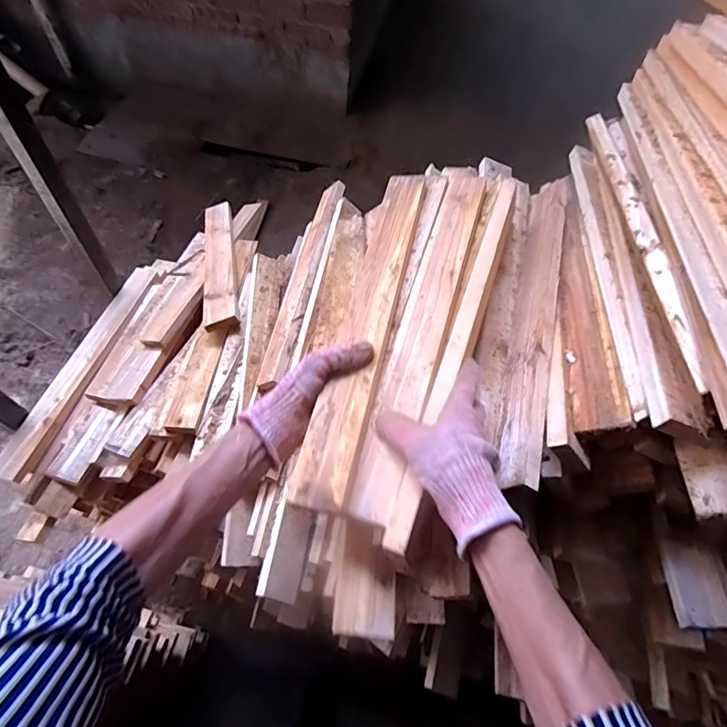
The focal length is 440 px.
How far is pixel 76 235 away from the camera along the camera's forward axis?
2.731 ft

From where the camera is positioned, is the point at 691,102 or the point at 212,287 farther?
the point at 212,287

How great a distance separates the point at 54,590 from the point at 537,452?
399 millimetres

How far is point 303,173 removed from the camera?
220.2 cm

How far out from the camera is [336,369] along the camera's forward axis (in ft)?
1.472

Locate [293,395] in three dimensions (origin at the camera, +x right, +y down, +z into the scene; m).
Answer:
(-0.069, 0.031, 0.440)

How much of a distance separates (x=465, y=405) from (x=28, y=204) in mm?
2329

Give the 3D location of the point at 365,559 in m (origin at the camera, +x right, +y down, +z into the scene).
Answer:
(0.002, 0.181, 0.418)

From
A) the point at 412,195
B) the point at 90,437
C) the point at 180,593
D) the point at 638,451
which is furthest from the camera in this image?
the point at 180,593

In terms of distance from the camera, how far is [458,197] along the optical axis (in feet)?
2.027

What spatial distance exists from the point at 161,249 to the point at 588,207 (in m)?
1.788

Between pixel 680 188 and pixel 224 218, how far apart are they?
95.3cm

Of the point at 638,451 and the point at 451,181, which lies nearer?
the point at 638,451

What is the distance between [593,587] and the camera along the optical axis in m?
0.546

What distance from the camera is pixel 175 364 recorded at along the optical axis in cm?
84.9

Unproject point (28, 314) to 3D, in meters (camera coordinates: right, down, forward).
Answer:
(-1.277, -0.188, 1.676)

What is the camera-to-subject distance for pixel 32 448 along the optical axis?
0.799 metres

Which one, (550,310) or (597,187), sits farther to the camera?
(597,187)

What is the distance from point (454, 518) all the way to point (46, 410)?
0.822 meters

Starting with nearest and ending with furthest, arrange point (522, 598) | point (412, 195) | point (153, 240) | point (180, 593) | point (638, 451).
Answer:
point (522, 598)
point (638, 451)
point (412, 195)
point (180, 593)
point (153, 240)

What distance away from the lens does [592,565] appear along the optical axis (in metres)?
0.551

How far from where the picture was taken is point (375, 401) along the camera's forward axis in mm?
449

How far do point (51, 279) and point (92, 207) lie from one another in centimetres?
35.0
